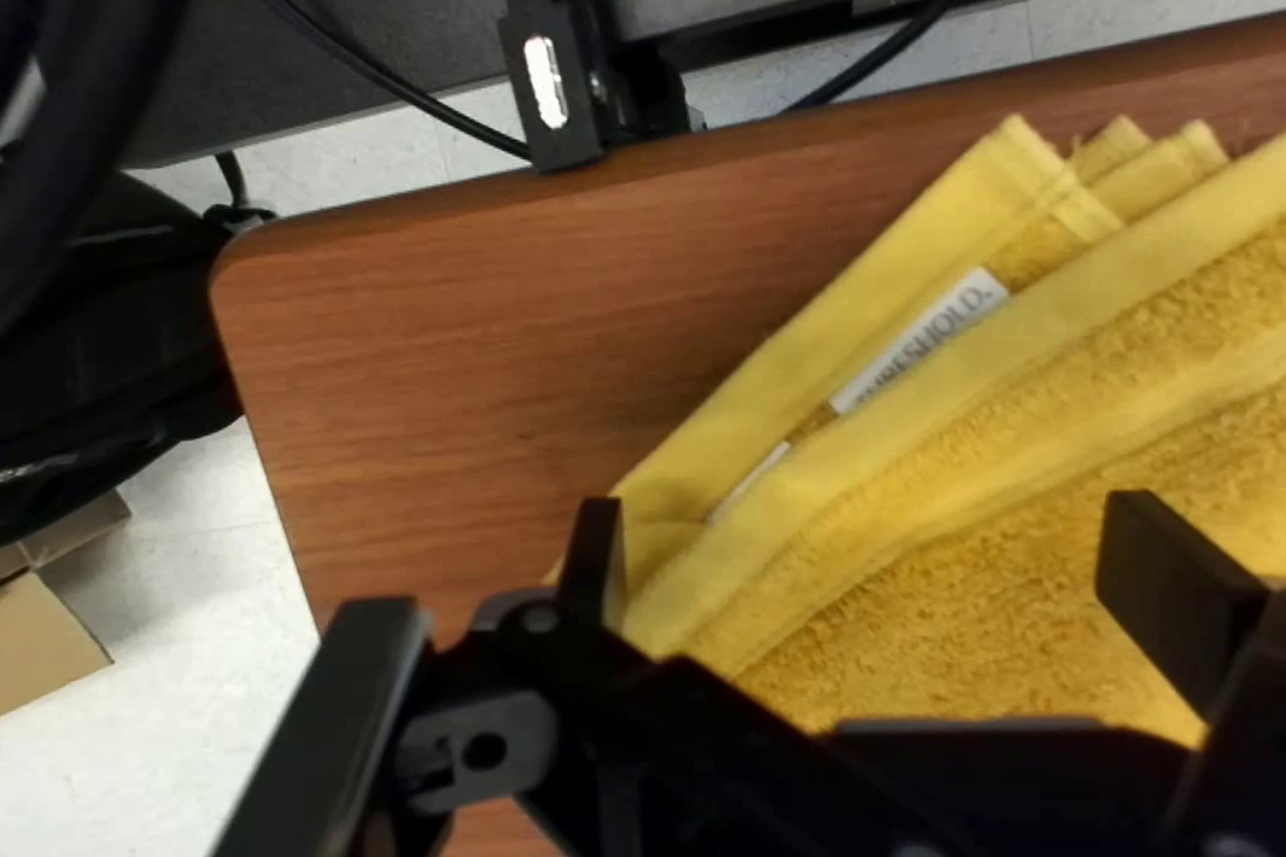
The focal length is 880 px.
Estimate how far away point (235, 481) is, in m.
1.096
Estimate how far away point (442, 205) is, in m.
0.202
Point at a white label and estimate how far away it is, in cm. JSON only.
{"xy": [978, 293], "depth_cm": 17.2}
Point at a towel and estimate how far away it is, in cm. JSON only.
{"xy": [1235, 369], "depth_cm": 16.4}
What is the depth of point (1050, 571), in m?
0.184
